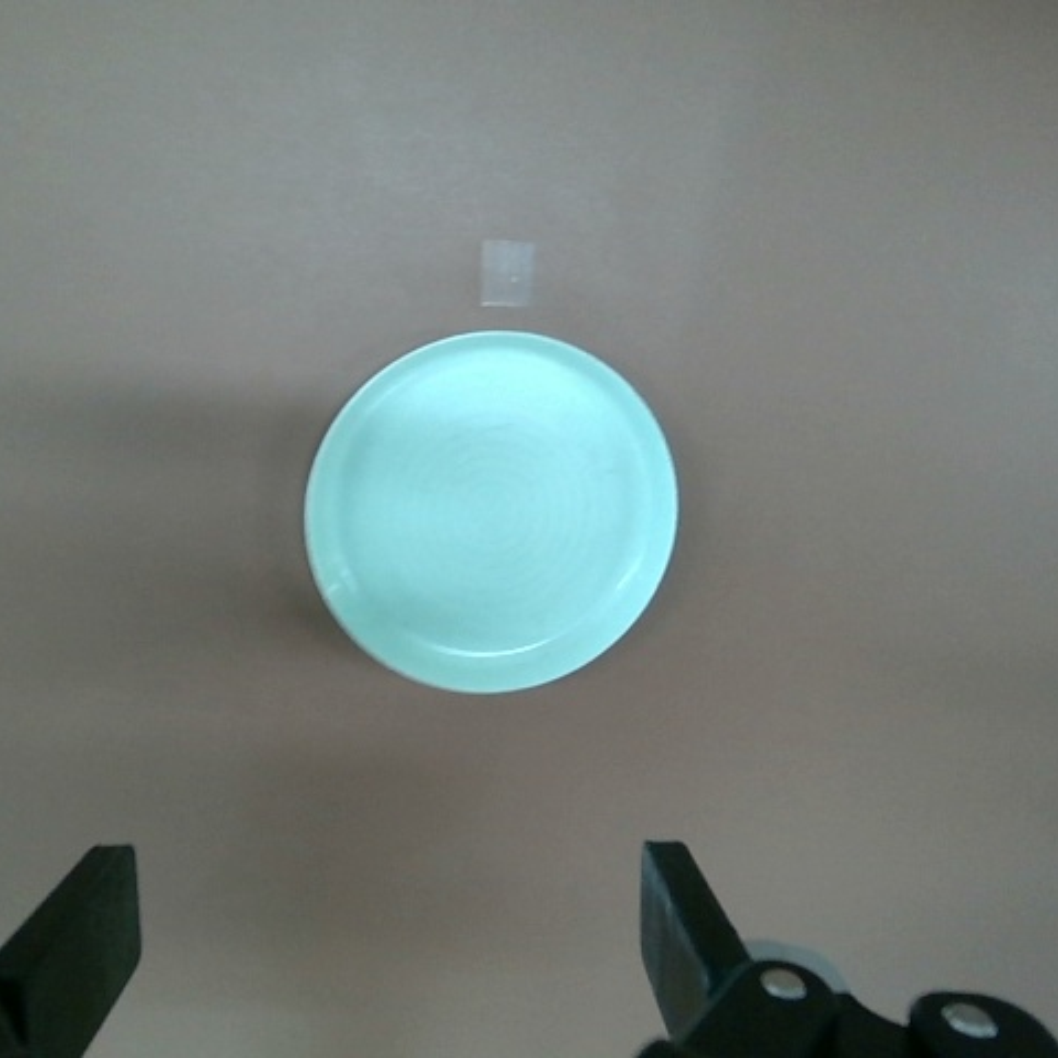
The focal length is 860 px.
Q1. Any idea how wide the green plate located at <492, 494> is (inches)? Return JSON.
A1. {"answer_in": 7.3}

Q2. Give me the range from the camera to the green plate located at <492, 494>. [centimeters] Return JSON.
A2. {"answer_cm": 43.4}

